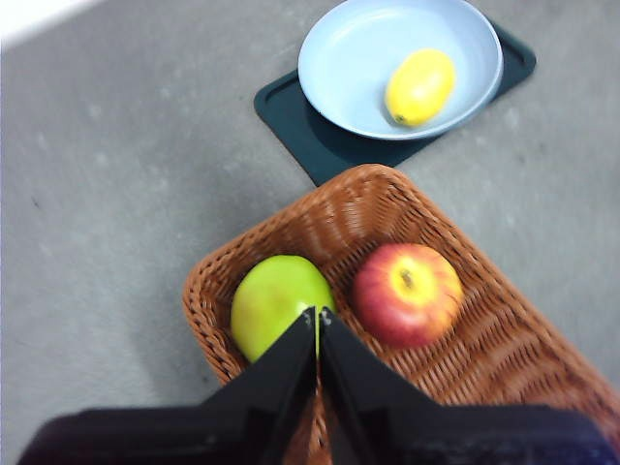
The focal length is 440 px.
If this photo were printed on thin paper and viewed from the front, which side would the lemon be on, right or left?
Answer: Right.
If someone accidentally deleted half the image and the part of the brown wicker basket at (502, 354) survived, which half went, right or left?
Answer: Left.
